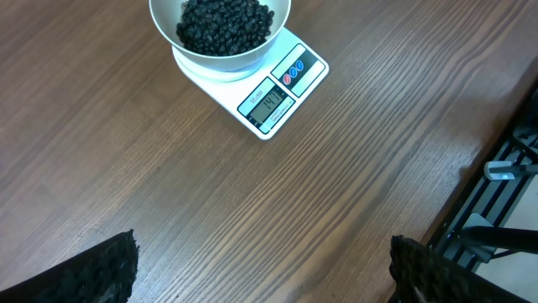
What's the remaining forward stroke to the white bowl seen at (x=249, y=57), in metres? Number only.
0.267
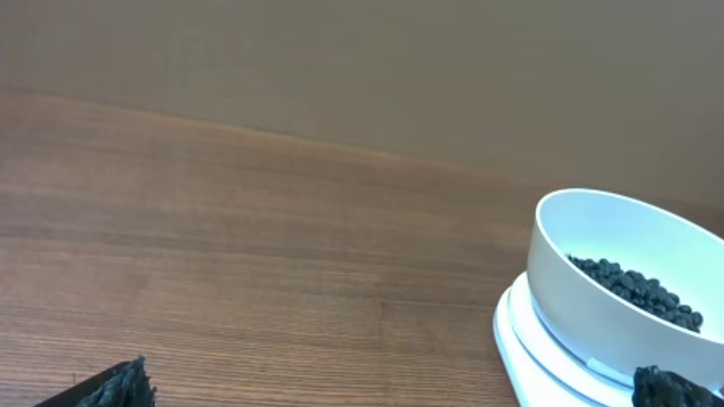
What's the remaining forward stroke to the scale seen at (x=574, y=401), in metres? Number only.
0.159
